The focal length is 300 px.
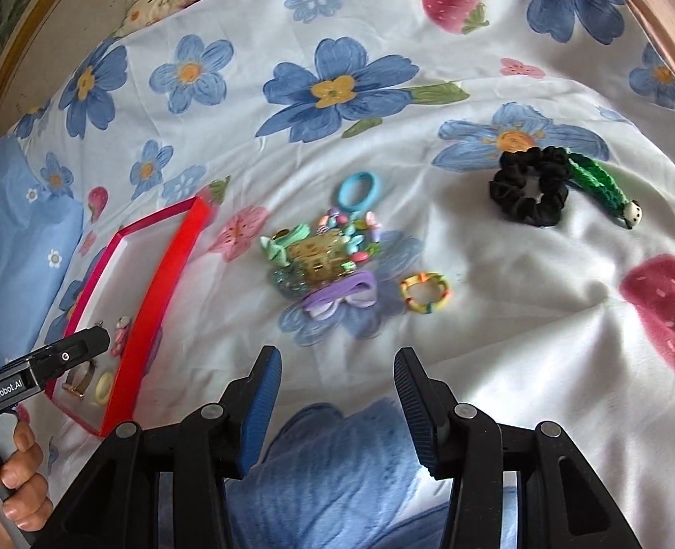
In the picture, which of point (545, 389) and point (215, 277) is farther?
point (215, 277)

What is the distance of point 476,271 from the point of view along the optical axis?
0.173 m

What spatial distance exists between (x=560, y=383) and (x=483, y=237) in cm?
11.0

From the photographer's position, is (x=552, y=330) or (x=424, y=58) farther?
(x=424, y=58)

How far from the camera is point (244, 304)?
0.785 feet

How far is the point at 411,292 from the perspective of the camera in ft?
0.593

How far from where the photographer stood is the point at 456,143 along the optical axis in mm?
259

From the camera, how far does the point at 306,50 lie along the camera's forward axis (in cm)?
43.3

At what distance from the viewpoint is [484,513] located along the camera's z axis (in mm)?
41

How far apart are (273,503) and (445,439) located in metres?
0.089

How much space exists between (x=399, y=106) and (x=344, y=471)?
0.400 meters

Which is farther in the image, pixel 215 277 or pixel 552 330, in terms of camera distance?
pixel 215 277

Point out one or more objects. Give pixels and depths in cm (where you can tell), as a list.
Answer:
- small multicoloured ring [423, 293]
- blue hair ring [357, 191]
- purple bow [344, 298]: 20.2 cm
- green clip [599, 184]
- black scrunchie [530, 191]: 17.8 cm

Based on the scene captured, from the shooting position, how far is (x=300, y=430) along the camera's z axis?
0.147 meters

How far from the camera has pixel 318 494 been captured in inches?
4.03

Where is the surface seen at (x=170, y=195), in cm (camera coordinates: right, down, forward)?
(-30.4, -14.4, 48.1)

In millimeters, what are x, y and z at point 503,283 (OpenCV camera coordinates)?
(97, 5, 158)

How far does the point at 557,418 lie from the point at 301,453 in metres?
0.118
